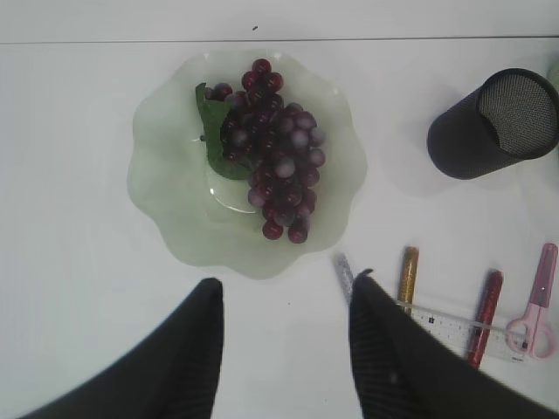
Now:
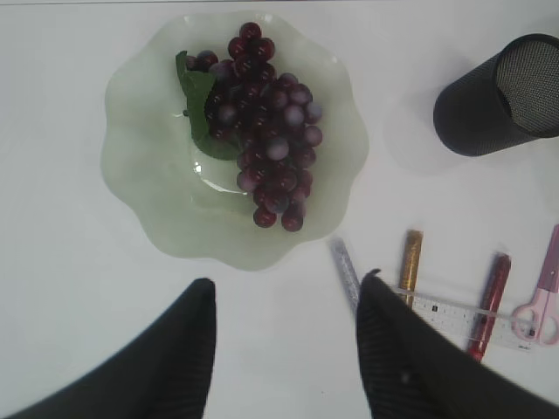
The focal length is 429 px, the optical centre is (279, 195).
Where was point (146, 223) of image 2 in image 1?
[166, 234]
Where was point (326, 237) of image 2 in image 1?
[328, 250]
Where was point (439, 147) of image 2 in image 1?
[433, 170]
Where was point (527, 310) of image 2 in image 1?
[520, 324]
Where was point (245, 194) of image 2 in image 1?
[255, 211]
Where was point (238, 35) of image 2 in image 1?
[250, 69]
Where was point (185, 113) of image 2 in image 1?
[202, 138]
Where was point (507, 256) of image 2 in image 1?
[499, 272]
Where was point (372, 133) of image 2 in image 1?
[371, 157]
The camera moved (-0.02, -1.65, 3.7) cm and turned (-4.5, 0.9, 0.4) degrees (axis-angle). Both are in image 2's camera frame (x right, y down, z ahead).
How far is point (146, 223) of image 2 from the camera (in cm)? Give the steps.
In image 1: (166, 234)
Lens distortion: small
Corrected for the turn = (166, 234) rotated by (4.5, -0.9, -0.4) degrees = (159, 201)
Disparity in y = 201 - 223 = -22 px
Pixels from centre = 201 - 195 = 6 px
Depth = (focal length * move down - pixels from centre * move ahead) / disparity = (429 * (-1.65) - 6 * 3.7) / (-22) = (-707.85 - 22.2) / (-22) = -730.05 / (-22) = 33.2 cm
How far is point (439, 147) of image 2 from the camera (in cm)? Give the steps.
In image 1: (433, 170)
Lens distortion: small
Corrected for the turn = (433, 170) rotated by (4.5, -0.9, -0.4) degrees = (426, 135)
Disparity in x = 426 - 439 = -13 px
Pixels from centre = 426 - 279 = 147 px
Depth = (focal length * move right - pixels from centre * move ahead) / disparity = (429 * (-0.02) - 147 * 3.7) / (-13) = (-8.58 - 543.9) / (-13) = -552.48 / (-13) = 42.5 cm
